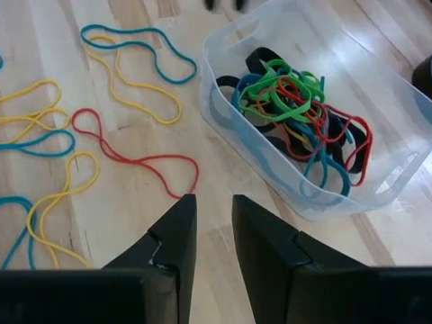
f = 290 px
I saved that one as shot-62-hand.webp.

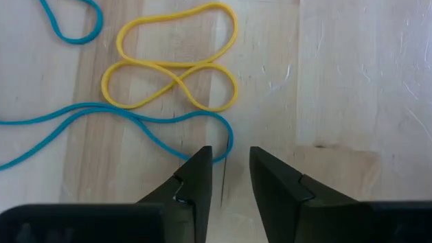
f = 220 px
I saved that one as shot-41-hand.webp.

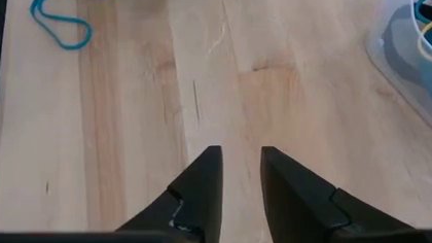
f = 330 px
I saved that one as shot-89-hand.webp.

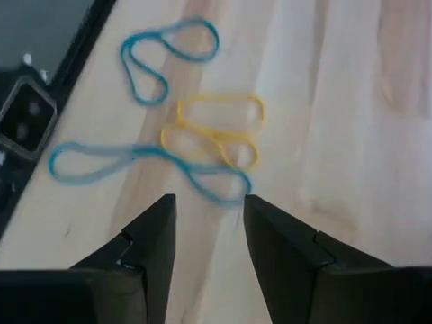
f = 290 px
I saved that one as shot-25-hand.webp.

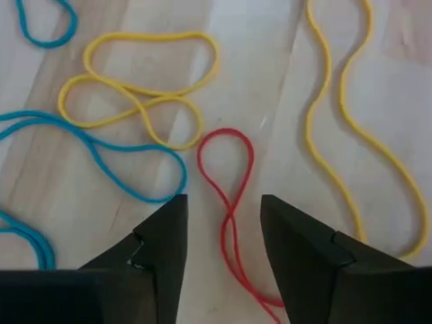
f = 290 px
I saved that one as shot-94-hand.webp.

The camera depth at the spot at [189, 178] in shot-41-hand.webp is 0.072 metres.
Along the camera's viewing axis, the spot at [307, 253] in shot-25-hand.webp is 0.068 metres out.
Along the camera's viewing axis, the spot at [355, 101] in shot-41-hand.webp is 0.117 metres out.
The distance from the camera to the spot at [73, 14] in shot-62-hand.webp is 0.332 metres.
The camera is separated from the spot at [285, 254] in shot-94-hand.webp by 0.086 metres.
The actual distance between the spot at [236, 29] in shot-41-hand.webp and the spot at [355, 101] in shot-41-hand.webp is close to 0.075 metres.
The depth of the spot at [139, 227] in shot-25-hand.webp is 0.076 metres.
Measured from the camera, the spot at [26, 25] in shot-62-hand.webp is 0.312 metres away.
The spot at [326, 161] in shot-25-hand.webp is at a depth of 0.220 metres.
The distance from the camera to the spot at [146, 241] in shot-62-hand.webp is 0.069 metres.
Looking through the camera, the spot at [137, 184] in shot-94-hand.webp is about 0.137 metres away.
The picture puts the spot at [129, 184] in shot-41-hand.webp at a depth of 0.114 metres.
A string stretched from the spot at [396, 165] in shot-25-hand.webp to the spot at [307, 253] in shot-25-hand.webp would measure 0.190 metres.
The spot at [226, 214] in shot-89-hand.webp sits 0.216 metres from the camera.
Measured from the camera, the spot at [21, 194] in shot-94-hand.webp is 0.133 metres away.
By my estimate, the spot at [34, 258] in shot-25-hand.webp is 0.182 metres from the camera.
